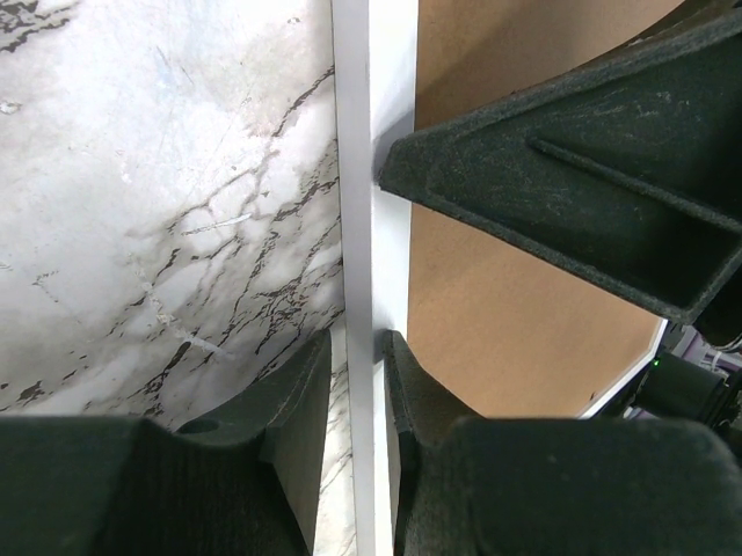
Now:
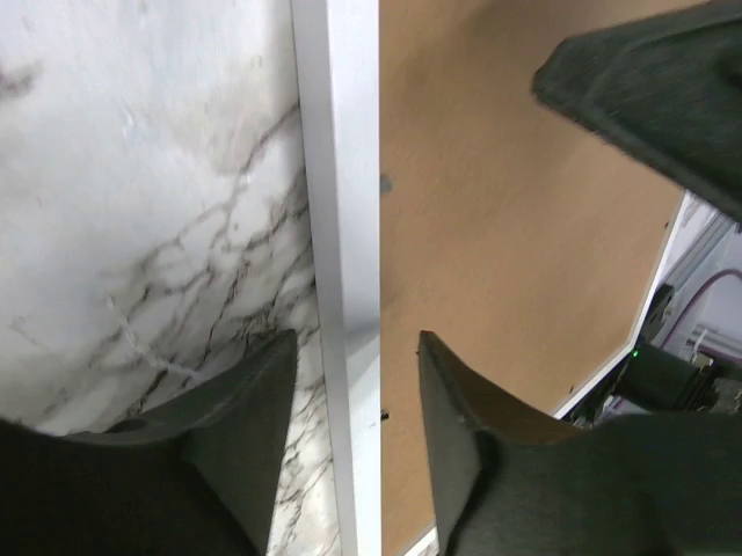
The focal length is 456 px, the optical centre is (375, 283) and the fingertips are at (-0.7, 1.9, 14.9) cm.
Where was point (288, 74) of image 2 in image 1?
[324, 36]
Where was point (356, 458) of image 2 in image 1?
[378, 453]
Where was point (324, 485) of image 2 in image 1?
[342, 482]
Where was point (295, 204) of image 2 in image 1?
[325, 175]
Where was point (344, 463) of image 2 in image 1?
[365, 461]
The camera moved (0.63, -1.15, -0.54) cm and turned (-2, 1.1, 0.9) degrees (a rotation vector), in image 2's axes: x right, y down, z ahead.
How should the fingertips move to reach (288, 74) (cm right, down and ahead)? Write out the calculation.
Same point in image 1: (324, 36)
Lens distortion: small
With the camera's turn undone = (324, 36) rotated by (2, -1.1, -0.9) degrees = (310, 15)
Parallax in y = 15 − 74 = -59 px
Pixels from centre = 15 − 283 = -268 px
Depth = (focal length × move down − pixels from centre × move ahead) ÷ parallax = (456 × (-1.15) − (-268) × (-0.54)) ÷ (-59) = (-524.4 − 144.72) ÷ (-59) = -669.12 ÷ (-59) = 11.3 cm
Right of the camera = (x − centre x) × depth ÷ focal length = (288 − 375) × 11.3 ÷ 456 = -2.2 cm
Down from the camera = (y − centre y) × depth ÷ focal length = (74 − 283) × 11.3 ÷ 456 = -5.2 cm
Offset = (right, down, depth) − fingertips = (-2.2, -5.2, 11.3) − (-0.7, 1.9, 14.9) = (-1.5, -7.1, -3.6) cm
Would the fingertips close on that exact spot? no
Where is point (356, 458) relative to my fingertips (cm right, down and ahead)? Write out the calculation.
Same point in image 1: (378, 453)
Lens distortion: small
With the camera's turn undone = (378, 453) rotated by (2, -1.1, -0.9) degrees = (372, 435)
Parallax in y = 435 − 458 = -23 px
Pixels from centre = 435 − 283 = 152 px
Depth = (focal length × move down − pixels from centre × move ahead) ÷ parallax = (456 × (-1.15) − 152 × (-0.54)) ÷ (-23) = (-524.4 − (-82.08)) ÷ (-23) = -442.32 ÷ (-23) = 19.2 cm
Right of the camera = (x − centre x) × depth ÷ focal length = (356 − 375) × 19.2 ÷ 456 = -0.8 cm
Down from the camera = (y − centre y) × depth ÷ focal length = (458 − 283) × 19.2 ÷ 456 = 7.4 cm
Offset = (right, down, depth) − fingertips = (-0.8, 7.4, 19.2) − (-0.7, 1.9, 14.9) = (-0.1, 5.5, 4.3) cm
Would the fingertips close on that exact spot? no
